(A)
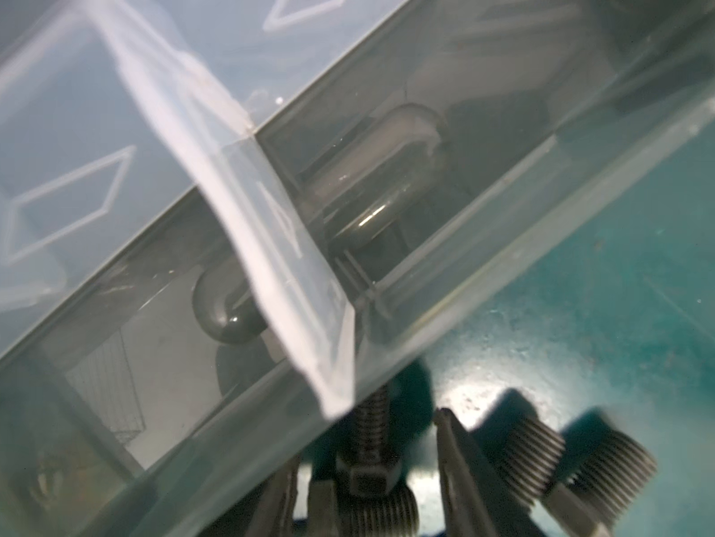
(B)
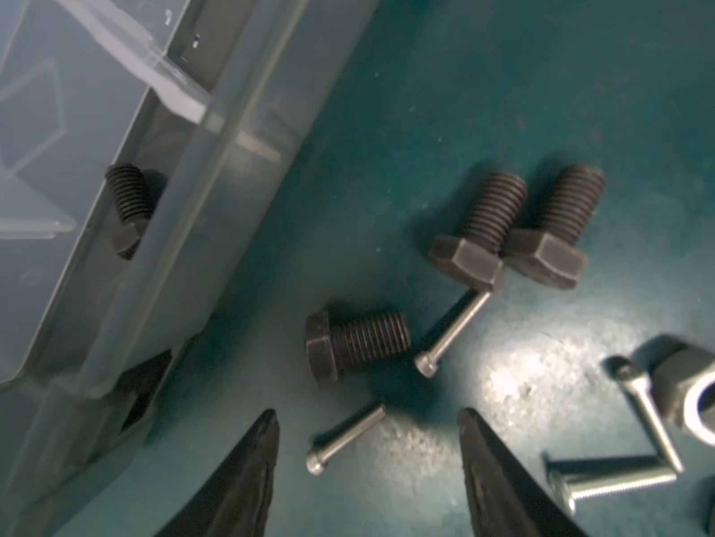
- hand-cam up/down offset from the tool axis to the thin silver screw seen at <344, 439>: down: 0.019 metres
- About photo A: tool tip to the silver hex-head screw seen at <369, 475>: 0.011 metres
